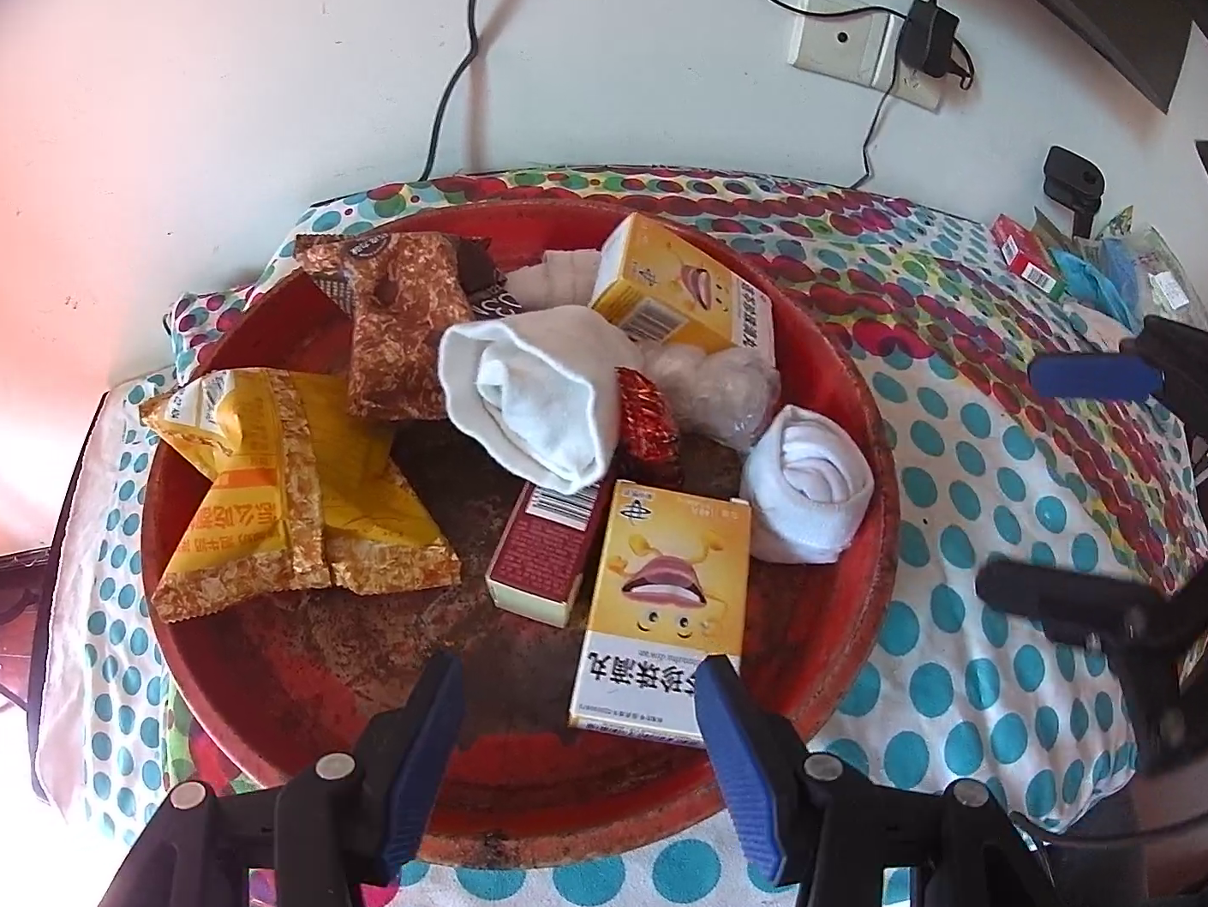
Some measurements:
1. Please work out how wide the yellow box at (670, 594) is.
I'd say 0.050 m.
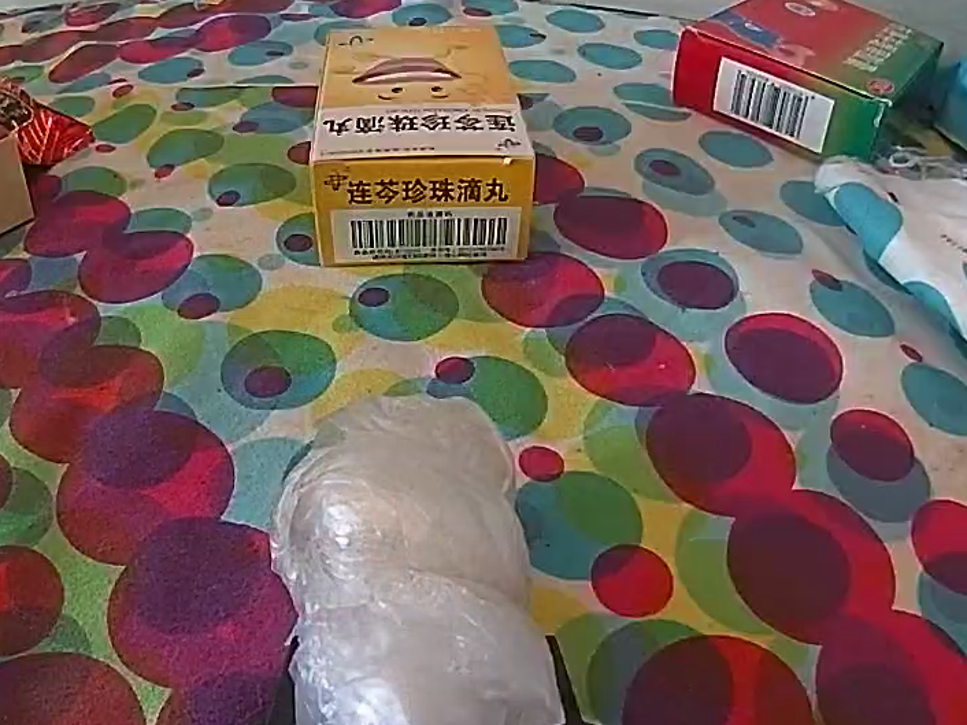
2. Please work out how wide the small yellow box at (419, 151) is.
I'd say 0.050 m.
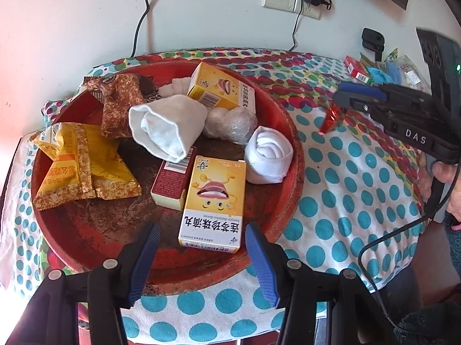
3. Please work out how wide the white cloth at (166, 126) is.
I'd say 0.063 m.
